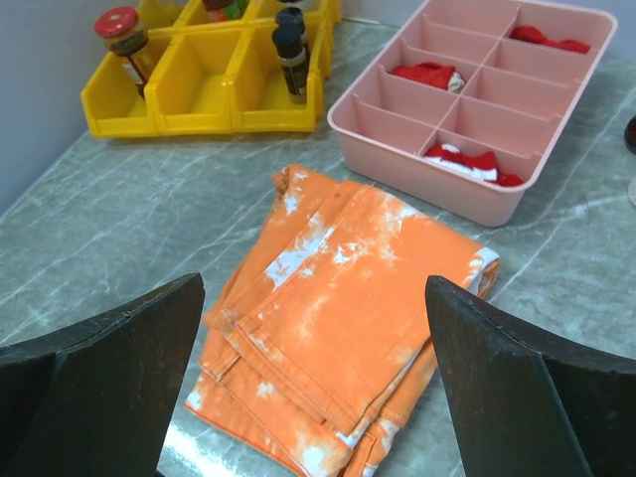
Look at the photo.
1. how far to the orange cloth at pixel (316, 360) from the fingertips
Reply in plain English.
Looks like 23.8 cm.
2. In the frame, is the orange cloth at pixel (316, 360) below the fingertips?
Yes.
